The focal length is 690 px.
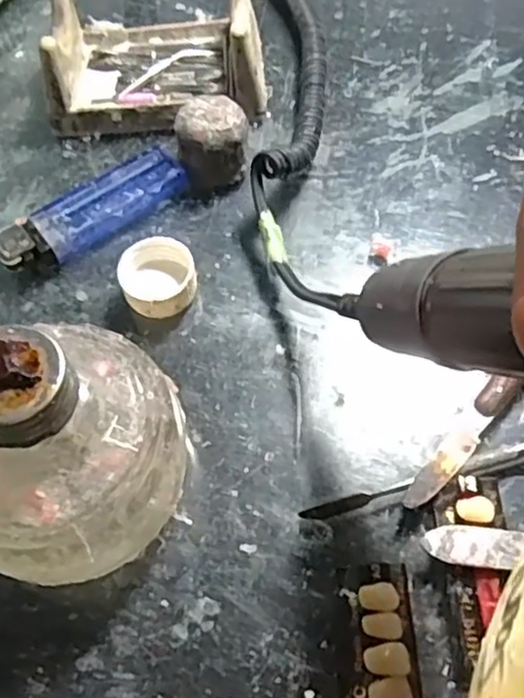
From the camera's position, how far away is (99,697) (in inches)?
8.10

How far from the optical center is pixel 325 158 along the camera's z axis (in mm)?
306

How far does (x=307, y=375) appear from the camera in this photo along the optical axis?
10.03 inches

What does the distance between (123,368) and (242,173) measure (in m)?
0.126

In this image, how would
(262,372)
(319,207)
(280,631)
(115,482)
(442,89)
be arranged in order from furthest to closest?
1. (442,89)
2. (319,207)
3. (262,372)
4. (280,631)
5. (115,482)

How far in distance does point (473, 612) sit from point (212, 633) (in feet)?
0.258

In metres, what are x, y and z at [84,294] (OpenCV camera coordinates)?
(-0.071, -0.022, 0.275)

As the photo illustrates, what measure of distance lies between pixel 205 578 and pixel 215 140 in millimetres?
167

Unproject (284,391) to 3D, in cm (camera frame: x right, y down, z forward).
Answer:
(0.8, 1.5, 25.0)

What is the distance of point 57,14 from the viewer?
30.6 cm

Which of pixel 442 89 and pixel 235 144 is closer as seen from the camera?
pixel 235 144

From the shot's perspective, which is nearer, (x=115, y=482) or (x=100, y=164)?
(x=115, y=482)

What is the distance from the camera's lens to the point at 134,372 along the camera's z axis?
0.208 meters

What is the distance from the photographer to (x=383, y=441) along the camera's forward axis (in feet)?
0.791

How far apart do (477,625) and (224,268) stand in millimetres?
156

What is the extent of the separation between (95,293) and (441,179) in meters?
0.158

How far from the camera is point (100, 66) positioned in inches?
12.76

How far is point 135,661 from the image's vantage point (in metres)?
0.210

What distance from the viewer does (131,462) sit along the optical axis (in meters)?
0.194

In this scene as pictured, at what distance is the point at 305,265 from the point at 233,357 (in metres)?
0.050

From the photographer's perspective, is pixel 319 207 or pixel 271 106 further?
pixel 271 106

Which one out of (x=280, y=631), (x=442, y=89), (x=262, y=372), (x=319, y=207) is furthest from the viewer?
(x=442, y=89)

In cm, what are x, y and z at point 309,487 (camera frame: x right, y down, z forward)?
(1.6, 4.7, 23.4)
